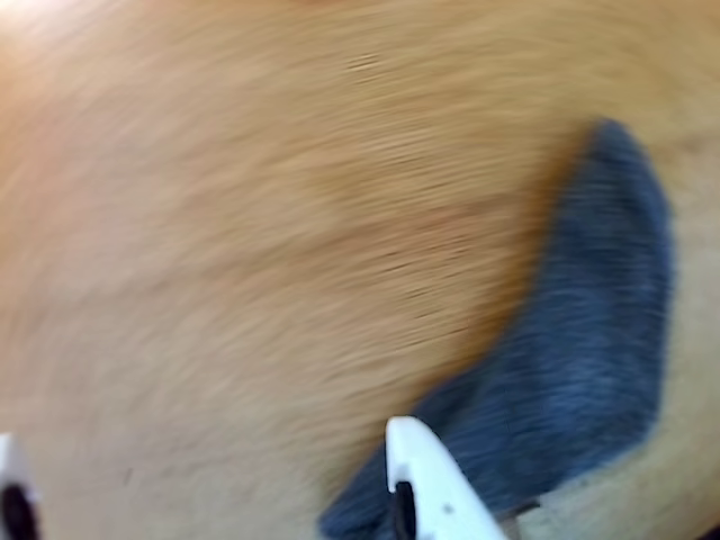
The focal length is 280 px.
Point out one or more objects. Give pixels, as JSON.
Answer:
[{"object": "cloth", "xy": [585, 339]}]

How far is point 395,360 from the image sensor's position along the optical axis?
12.0 cm

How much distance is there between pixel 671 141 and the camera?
0.11 m
